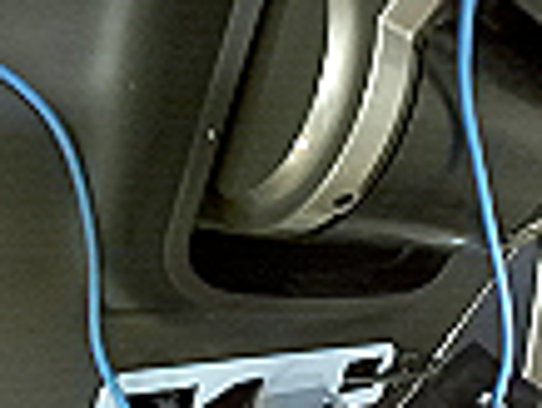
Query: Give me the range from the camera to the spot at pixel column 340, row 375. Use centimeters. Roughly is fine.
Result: 30 cm.
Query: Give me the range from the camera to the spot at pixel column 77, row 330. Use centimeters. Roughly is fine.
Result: 20 cm.
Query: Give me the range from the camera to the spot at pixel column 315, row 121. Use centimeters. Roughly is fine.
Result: 14 cm.
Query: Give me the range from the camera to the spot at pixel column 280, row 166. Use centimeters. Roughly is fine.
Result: 15 cm.
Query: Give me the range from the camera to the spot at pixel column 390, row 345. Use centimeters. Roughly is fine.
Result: 33 cm.
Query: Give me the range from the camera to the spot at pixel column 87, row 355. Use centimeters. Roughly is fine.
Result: 21 cm.
